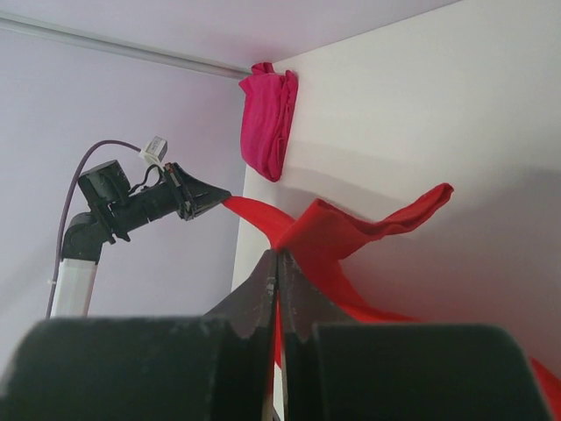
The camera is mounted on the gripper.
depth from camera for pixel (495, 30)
30.4 cm
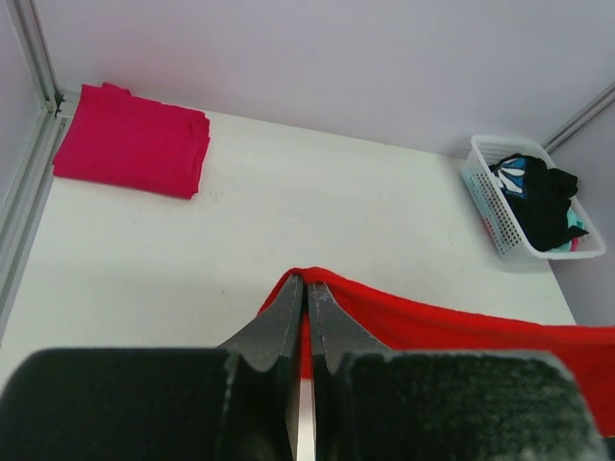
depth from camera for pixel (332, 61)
75.4 cm
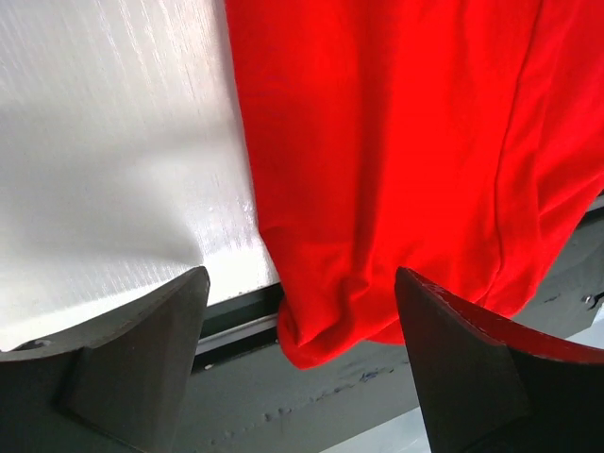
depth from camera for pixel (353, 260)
17.3 cm
